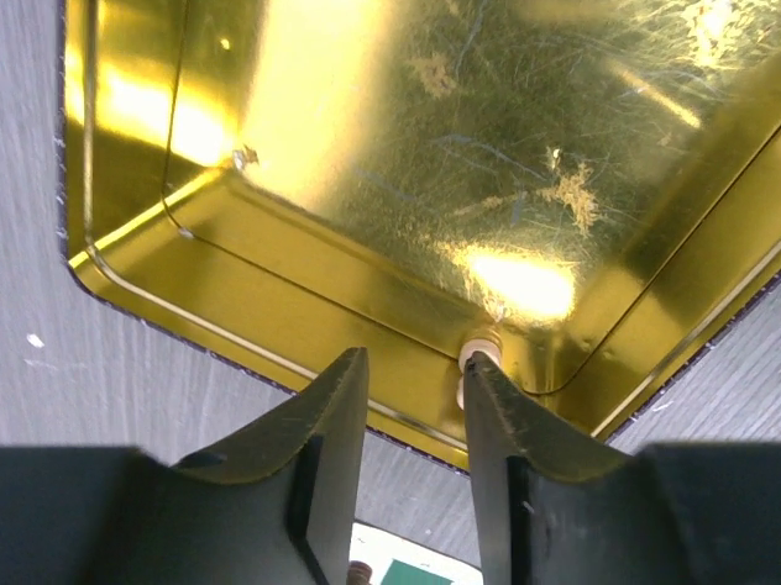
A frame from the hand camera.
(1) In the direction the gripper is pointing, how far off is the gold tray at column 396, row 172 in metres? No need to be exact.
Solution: ~0.06 meters
